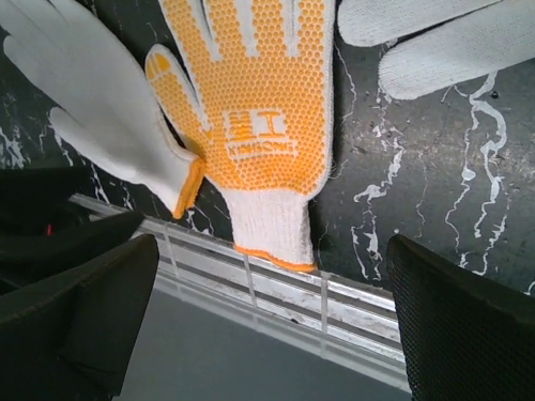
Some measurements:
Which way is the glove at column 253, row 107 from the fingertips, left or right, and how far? Left 14 millimeters
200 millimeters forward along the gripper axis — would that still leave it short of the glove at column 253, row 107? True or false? False
